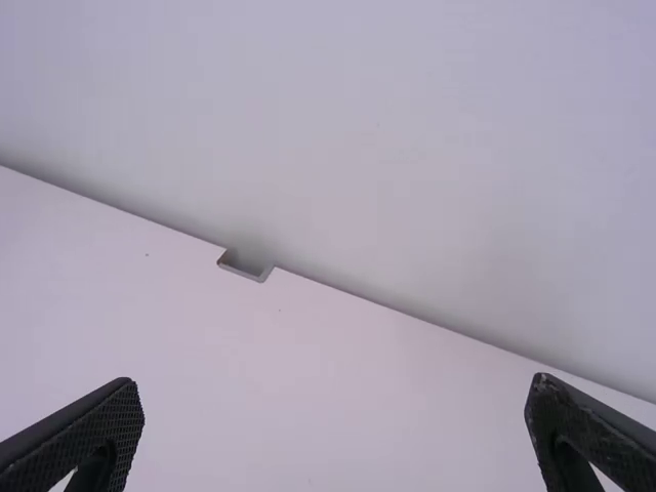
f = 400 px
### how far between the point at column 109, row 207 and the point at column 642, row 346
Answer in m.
0.643 m.

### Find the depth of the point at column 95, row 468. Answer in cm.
8.2 cm.

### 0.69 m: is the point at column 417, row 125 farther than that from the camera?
No.

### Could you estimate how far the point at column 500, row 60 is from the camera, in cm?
30.0 cm.

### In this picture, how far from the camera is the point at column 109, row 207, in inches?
20.9 in.

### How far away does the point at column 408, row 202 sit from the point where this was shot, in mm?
402 mm.

